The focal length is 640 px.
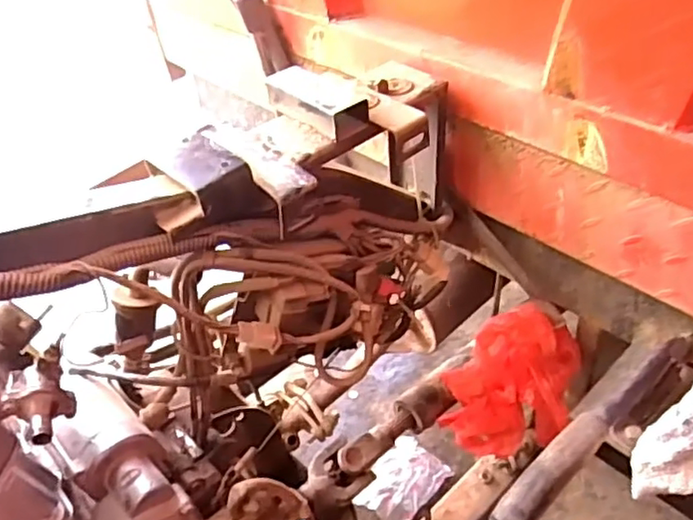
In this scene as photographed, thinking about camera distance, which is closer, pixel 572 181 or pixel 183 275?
pixel 183 275

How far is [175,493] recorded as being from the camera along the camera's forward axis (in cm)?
52.1

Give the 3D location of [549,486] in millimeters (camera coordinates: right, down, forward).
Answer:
(138, 154, 434)

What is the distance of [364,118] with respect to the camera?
57.2cm

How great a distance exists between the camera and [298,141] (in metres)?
0.569

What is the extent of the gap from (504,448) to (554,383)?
3.53 inches

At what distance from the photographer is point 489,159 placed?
2.196ft

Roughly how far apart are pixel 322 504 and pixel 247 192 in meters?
0.318

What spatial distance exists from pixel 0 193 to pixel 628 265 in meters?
0.983

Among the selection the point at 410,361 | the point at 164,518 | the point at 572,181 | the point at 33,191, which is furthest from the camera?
the point at 410,361

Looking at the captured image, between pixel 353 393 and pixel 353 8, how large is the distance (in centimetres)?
75.4

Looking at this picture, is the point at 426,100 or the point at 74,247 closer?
the point at 74,247

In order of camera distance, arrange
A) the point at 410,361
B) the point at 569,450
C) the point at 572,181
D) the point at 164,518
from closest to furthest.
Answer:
the point at 569,450 < the point at 164,518 < the point at 572,181 < the point at 410,361

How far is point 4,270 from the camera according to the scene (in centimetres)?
42.9

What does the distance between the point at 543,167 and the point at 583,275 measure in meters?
0.154

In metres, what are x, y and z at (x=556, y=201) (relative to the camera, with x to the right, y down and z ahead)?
(0.209, -0.058, 0.631)

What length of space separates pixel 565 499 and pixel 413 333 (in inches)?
14.97

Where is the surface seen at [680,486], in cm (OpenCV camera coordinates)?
(21.9, 14.9, 41.6)

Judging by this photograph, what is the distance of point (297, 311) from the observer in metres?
0.535

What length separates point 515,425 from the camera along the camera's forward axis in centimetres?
66.5

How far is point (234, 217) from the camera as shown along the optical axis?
20.38 inches

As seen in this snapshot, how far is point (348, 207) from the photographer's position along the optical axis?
0.636 m
